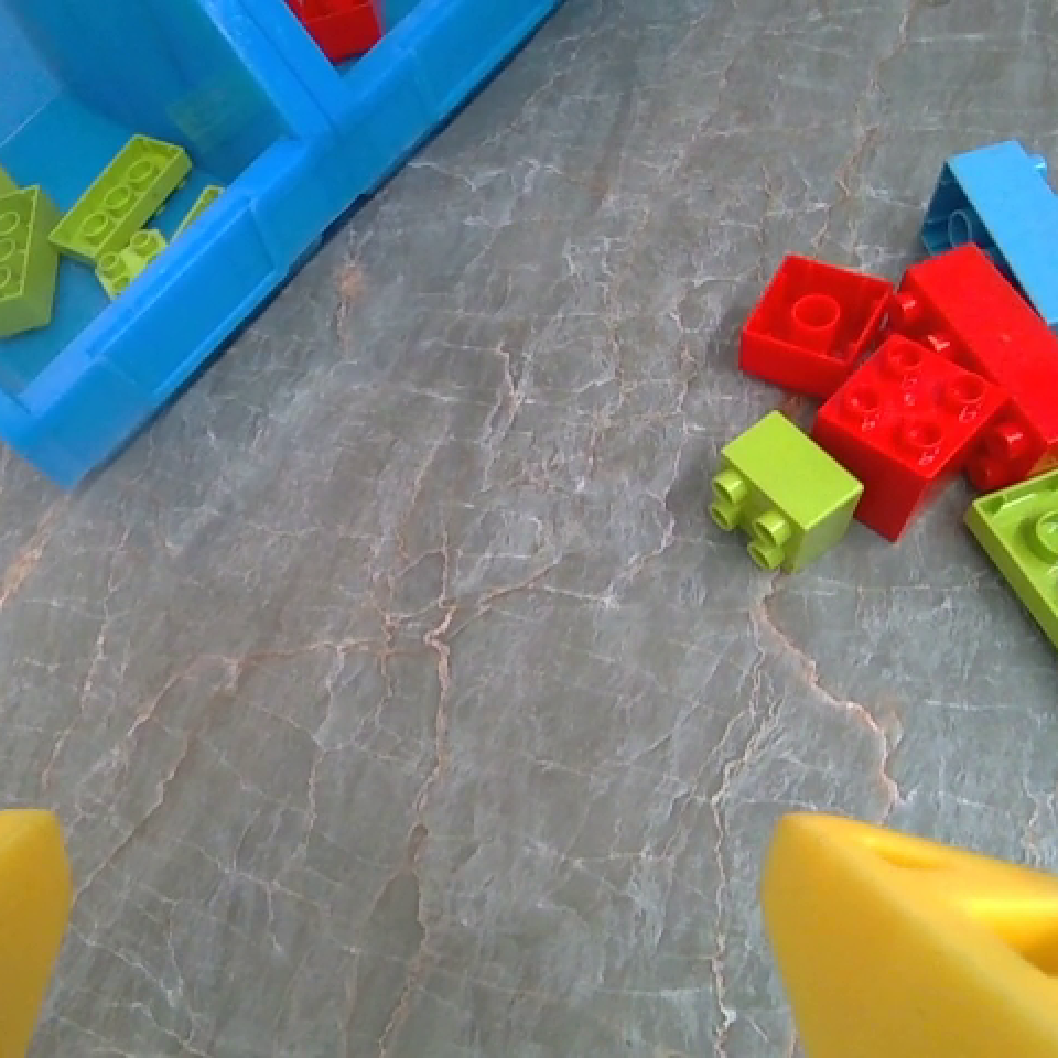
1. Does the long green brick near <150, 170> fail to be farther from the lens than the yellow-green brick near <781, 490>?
no
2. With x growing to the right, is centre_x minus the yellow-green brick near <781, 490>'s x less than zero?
yes
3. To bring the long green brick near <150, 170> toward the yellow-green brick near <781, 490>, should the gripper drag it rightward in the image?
yes
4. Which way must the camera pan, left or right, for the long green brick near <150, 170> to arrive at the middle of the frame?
left
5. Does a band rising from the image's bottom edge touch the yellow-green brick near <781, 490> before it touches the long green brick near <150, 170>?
yes
